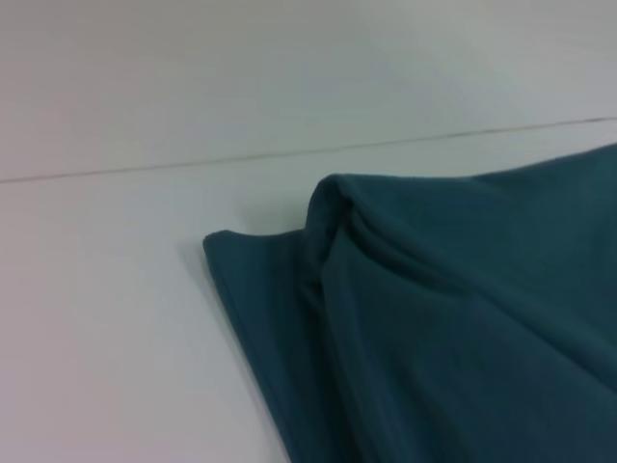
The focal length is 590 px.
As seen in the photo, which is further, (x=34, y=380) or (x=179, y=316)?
(x=179, y=316)

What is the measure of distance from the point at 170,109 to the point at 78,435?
217 millimetres

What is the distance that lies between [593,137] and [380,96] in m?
0.164

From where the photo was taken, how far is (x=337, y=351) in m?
0.233

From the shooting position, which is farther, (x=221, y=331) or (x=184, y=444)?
(x=221, y=331)

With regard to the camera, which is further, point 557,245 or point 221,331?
point 557,245

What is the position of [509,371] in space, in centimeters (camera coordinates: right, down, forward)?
(8.8, 5.8, 25.1)

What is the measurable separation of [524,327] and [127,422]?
0.577ft

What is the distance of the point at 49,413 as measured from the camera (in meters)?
0.217

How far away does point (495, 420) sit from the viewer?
0.768 ft

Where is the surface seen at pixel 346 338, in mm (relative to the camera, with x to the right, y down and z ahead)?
(18, 41, 234)

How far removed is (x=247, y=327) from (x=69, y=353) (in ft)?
0.234

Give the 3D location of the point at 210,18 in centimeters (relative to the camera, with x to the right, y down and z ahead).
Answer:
(-7.2, -17.2, 46.8)

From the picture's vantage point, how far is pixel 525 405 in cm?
24.3

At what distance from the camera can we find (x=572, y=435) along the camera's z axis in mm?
240

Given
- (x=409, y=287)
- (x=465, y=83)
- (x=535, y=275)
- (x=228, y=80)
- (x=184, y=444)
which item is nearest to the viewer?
(x=184, y=444)

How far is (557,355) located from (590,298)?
58 mm

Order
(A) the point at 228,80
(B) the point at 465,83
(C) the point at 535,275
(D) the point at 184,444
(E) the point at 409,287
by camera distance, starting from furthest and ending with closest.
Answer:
1. (B) the point at 465,83
2. (A) the point at 228,80
3. (C) the point at 535,275
4. (E) the point at 409,287
5. (D) the point at 184,444

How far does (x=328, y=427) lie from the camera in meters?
0.227

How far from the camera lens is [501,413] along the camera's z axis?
0.777 feet

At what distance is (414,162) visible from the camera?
0.376m

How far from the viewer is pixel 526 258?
32.1 cm

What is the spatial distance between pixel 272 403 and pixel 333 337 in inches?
1.42
